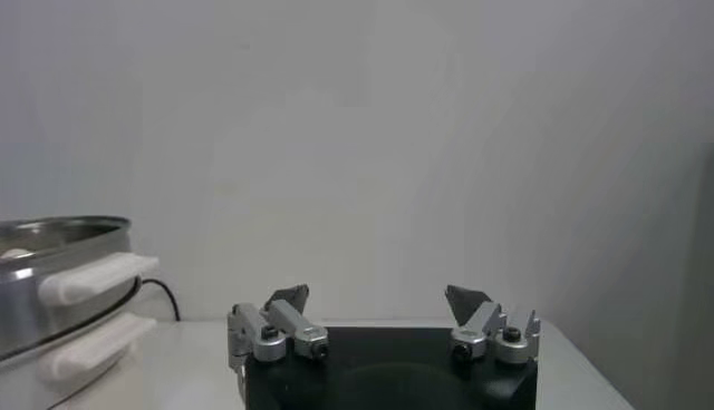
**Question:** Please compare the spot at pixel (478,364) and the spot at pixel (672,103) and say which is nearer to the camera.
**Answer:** the spot at pixel (478,364)

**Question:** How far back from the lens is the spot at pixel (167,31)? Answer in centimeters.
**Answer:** about 59.0 cm

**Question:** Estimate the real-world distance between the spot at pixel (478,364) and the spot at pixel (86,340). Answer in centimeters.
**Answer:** about 33.1 cm

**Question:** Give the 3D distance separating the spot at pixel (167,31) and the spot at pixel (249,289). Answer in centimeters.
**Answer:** about 45.0 cm

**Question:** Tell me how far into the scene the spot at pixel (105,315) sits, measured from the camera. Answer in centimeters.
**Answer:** about 33.2 cm

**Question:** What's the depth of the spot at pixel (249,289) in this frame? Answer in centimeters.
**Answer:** about 64.3 cm

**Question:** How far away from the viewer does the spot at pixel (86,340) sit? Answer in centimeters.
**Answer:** about 31.0 cm

